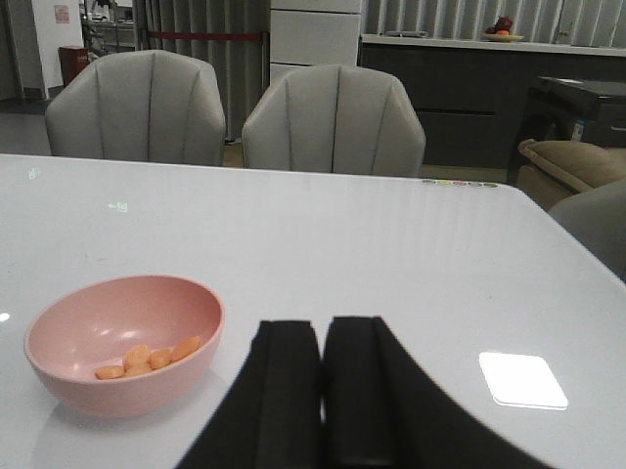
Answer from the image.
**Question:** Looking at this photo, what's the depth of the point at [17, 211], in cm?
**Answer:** 68 centimetres

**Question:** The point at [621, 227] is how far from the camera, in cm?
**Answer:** 69 centimetres

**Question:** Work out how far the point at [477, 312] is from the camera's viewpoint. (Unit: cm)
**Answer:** 49 centimetres

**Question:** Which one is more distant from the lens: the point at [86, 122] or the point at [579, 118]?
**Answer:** the point at [579, 118]

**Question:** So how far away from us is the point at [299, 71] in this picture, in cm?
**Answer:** 131 centimetres

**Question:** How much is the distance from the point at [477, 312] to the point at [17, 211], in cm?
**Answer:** 62 centimetres

